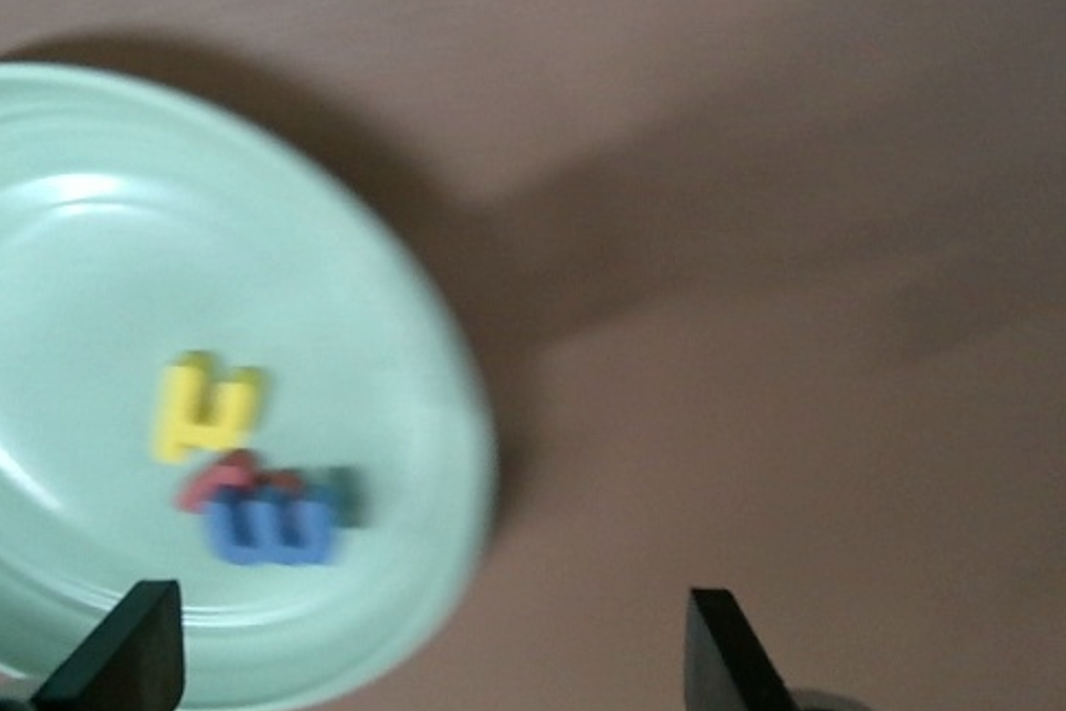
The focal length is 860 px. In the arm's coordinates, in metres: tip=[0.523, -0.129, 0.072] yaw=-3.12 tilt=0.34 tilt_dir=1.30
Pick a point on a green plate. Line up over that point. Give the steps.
Green plate: at (9, 237)
Spot straight below the gripper: (471, 463)
Error right in the image ≈ -0.121 m
Error up in the image ≈ 0.053 m
Image right, in the arm's axes = (cos(yaw), sin(yaw)) = (cos(-3.12), sin(-3.12)) = (-1.000, -0.022)
Image up, in the arm's axes = (-sin(yaw), cos(yaw)) = (0.022, -1.000)
Move = error right × image right + error up × image up = -0.121 × (-1.000, -0.022) + 0.053 × (0.022, -1.000) = (0.122, -0.050) m
Goal = tip + move = (0.523, -0.129) + (0.122, -0.050) = (0.645, -0.179) m
Length of the move = √(0.122² + (-0.050)²) = 0.132 m
Lined up before the move (within 0.02 m)? 0.132 ≥ 0.02, so no
